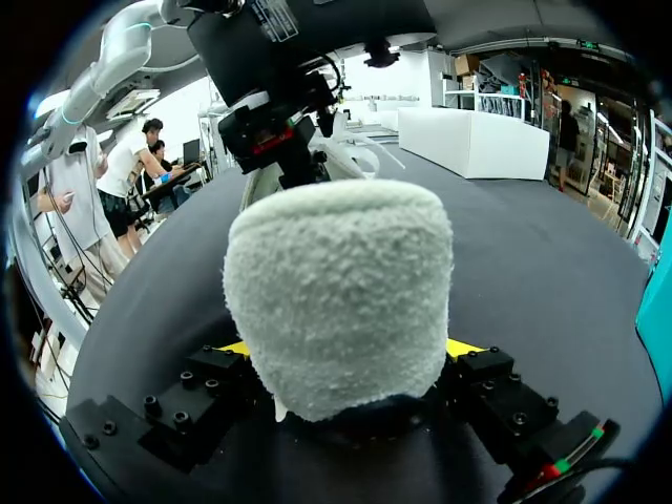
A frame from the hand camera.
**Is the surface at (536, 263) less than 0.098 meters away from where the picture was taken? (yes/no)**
no

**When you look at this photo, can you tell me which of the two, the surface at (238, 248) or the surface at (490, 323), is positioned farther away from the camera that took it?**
Probably the surface at (490, 323).

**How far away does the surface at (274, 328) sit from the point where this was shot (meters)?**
Maybe 0.051 meters.

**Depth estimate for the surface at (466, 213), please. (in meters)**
The depth is 0.263 meters.

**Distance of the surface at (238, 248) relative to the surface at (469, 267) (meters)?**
0.190 meters or so.

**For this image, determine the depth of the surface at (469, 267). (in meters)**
About 0.182 meters from the camera.

